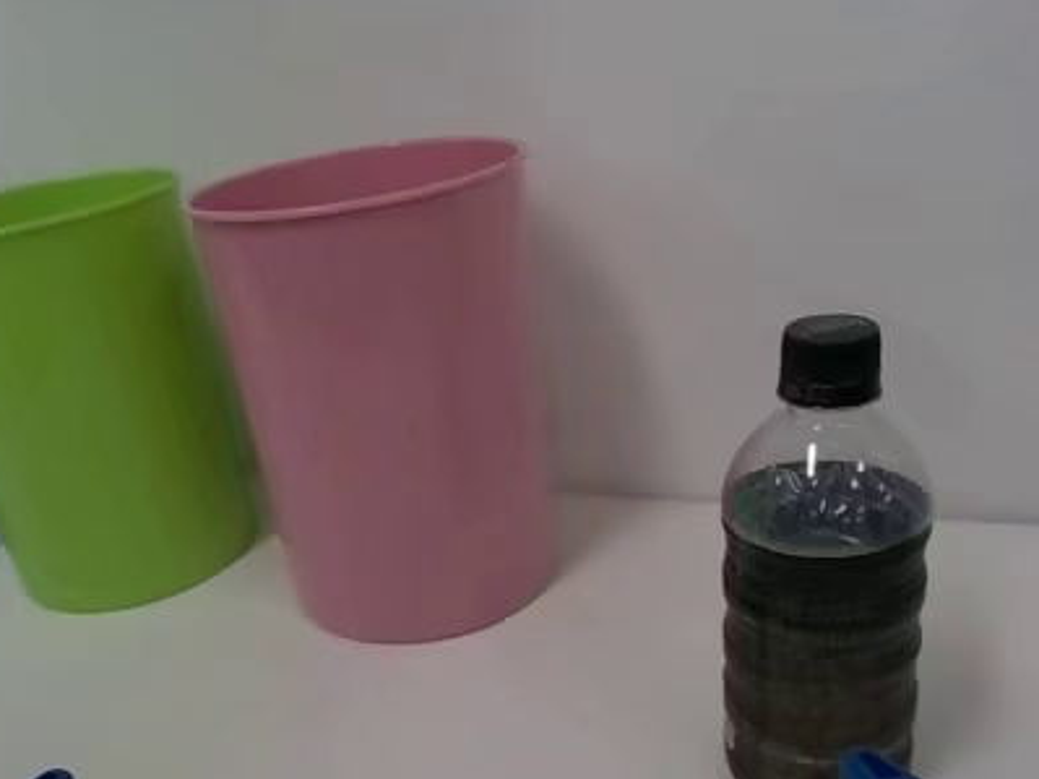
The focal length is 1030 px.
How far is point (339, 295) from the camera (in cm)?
43.8
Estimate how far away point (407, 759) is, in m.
0.447
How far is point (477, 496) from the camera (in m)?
0.498
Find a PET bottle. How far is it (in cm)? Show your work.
Location: (824, 610)
Endpoints: (722, 570), (925, 570)
Span in pixels = 925 - 722 = 203 px
Physical span ≈ 6.6 cm
Depth = focal length × physical span / span in pixels = 1030 × 6.6 / 203 = 33.5 cm
